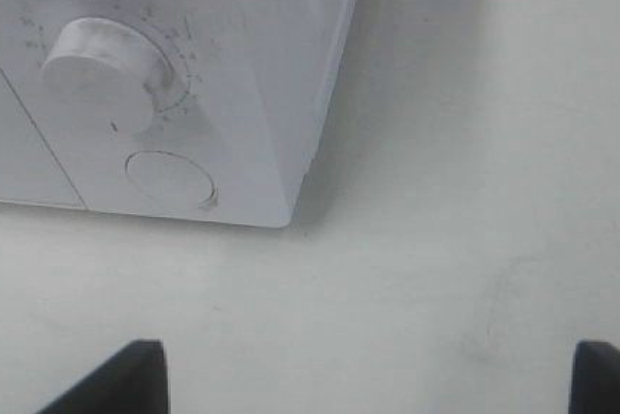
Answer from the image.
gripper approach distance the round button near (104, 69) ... 4.8 in
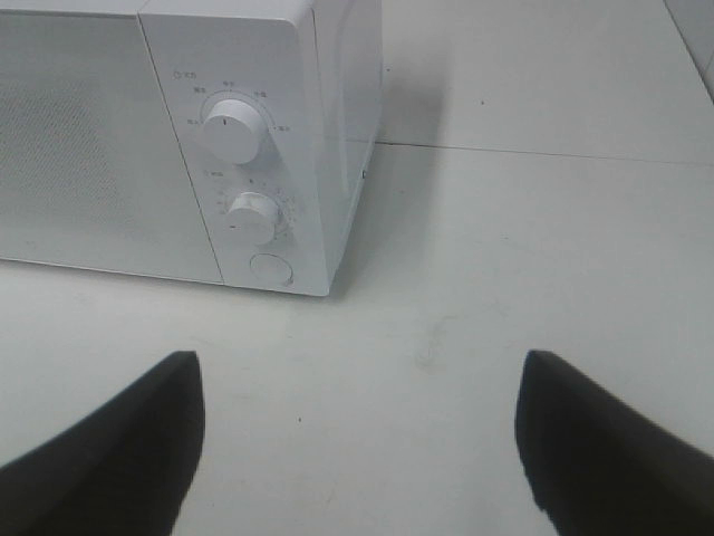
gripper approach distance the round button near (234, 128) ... 9.5 in
